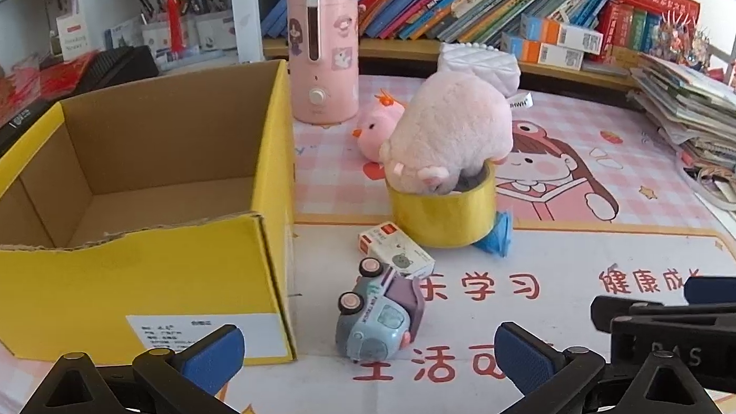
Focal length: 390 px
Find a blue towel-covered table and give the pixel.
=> Not found.
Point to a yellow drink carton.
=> No yellow drink carton in view.
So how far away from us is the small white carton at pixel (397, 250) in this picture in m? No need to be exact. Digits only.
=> 0.28
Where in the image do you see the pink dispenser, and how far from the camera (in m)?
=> (323, 53), 0.40 meters
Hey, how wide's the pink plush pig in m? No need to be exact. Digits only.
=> 0.07
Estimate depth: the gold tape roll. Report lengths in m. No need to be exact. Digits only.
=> 0.28
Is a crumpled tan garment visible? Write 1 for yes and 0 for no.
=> 0
